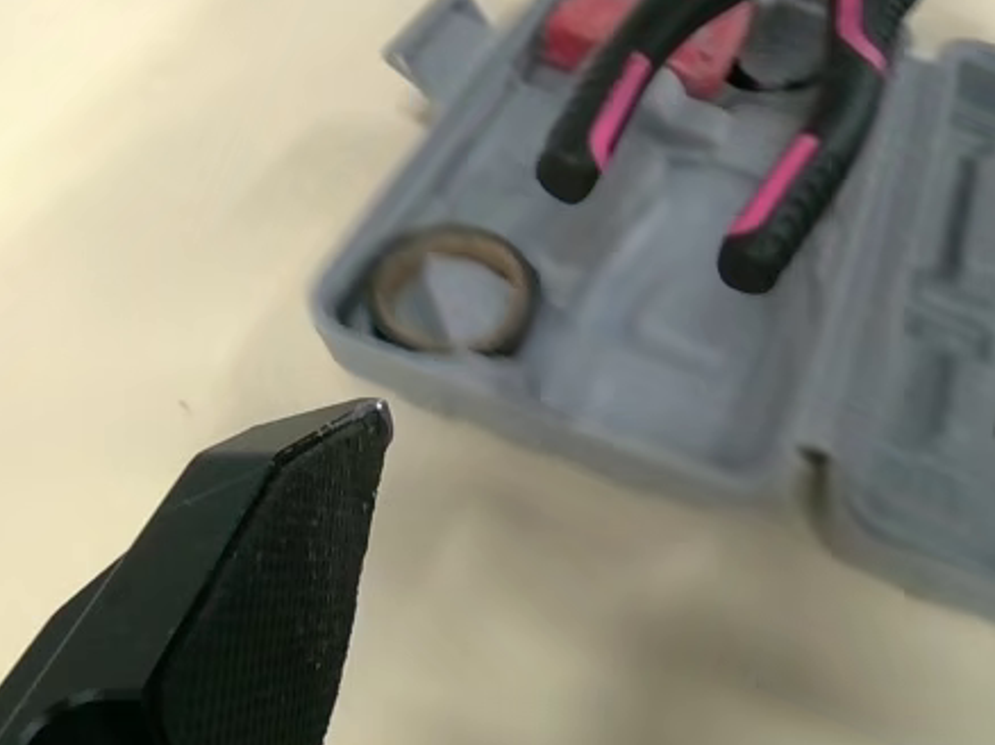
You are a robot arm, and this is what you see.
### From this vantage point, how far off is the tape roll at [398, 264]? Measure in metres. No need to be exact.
Around 0.22 metres.

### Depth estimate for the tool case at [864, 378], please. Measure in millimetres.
Depth: 214 millimetres.

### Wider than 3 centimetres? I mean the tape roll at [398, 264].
yes

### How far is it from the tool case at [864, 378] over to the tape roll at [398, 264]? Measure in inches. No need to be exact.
I get 5 inches.

